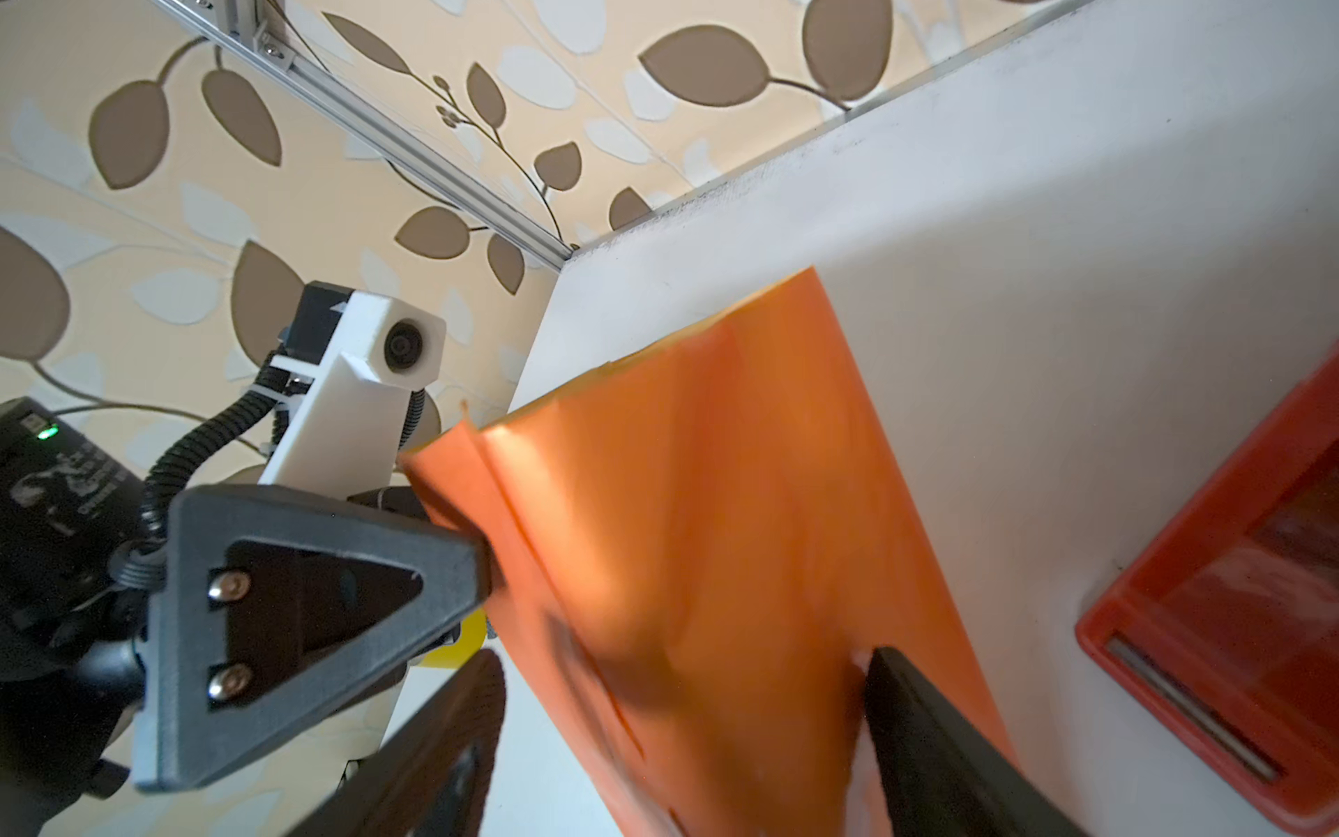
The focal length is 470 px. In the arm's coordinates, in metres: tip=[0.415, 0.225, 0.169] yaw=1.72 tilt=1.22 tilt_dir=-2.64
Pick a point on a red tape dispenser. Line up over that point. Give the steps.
Red tape dispenser: at (1231, 616)
Going straight down, the gripper lands at: (679, 674)
Error right in the image ≈ 0.089 m
Error up in the image ≈ 0.012 m
Image right, in the arm's axes = (cos(yaw), sin(yaw)) = (cos(1.72), sin(1.72)) = (-0.149, 0.989)
Image up, in the arm's axes = (-sin(yaw), cos(yaw)) = (-0.989, -0.149)
Move = error right × image right + error up × image up = 0.089 × (-0.149, 0.989) + 0.012 × (-0.989, -0.149) = (-0.025, 0.086) m
New position = tip + move = (0.415, 0.225) + (-0.025, 0.086) = (0.390, 0.311) m
Length of the move = √((-0.025)² + 0.086²) = 0.090 m
Already lined up (within 0.02 m)? 0.090 ≥ 0.02, so no
